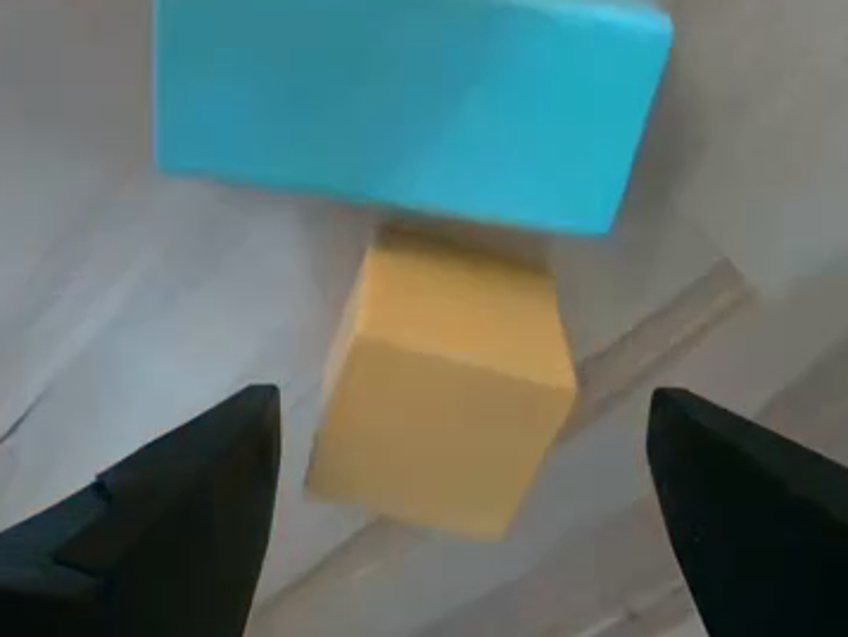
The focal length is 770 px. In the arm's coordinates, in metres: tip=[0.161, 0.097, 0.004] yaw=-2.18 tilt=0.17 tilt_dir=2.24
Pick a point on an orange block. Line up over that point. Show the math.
Orange block: pixel (440, 386)
Where the gripper would land: (479, 426)
Error right in the image ≈ -0.006 m
Error up in the image ≈ 0.013 m
Image right, in the arm's axes = (cos(yaw), sin(yaw)) = (cos(-2.18), sin(-2.18)) = (-0.572, -0.820)
Image up, in the arm's axes = (-sin(yaw), cos(yaw)) = (0.820, -0.572)
Move = error right × image right + error up × image up = -0.006 × (-0.572, -0.820) + 0.013 × (0.820, -0.572) = (0.014, -0.003) m
Target = tip + move = (0.161, 0.097) + (0.014, -0.003) = (0.175, 0.094) m
Distance to move = √(0.014² + (-0.003)²) = 0.014 m
Lined up already (within 0.02 m)? 0.014 < 0.02, so yes
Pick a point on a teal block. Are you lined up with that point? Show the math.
Teal block: pixel (404, 82)
Where the gripper would land: (479, 426)
Error right in the image ≈ -0.010 m
Error up in the image ≈ 0.048 m
Image right, in the arm's axes = (cos(yaw), sin(yaw)) = (cos(-2.18), sin(-2.18)) = (-0.572, -0.820)
Image up, in the arm's axes = (-sin(yaw), cos(yaw)) = (0.820, -0.572)
Move = error right × image right + error up × image up = -0.010 × (-0.572, -0.820) + 0.048 × (0.820, -0.572) = (0.045, -0.019) m
Target = tip + move = (0.161, 0.097) + (0.045, -0.019) = (0.206, 0.078) m
Distance to move = √(0.045² + (-0.019)²) = 0.049 m
Lined up (within 0.02 m)? 0.049 ≥ 0.02, so no
